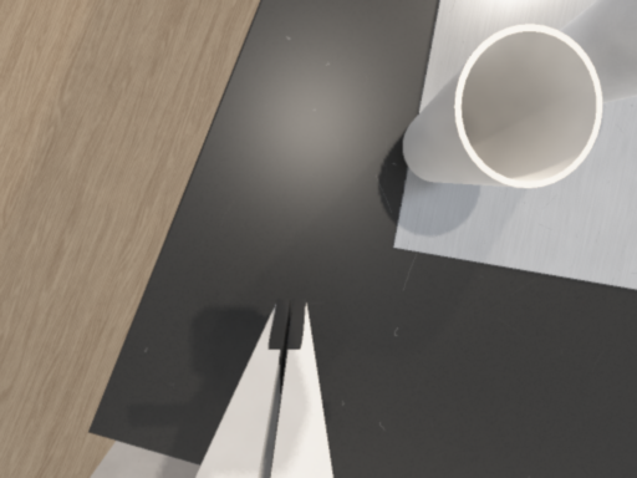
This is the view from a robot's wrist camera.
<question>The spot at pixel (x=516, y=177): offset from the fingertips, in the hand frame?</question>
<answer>11.9cm right / 4.0cm up / 7.4cm forward</answer>
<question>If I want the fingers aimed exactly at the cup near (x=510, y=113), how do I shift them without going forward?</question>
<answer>13.1cm right / 7.2cm up</answer>
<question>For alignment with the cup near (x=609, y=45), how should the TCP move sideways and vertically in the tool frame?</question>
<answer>17.1cm right / 10.8cm up</answer>
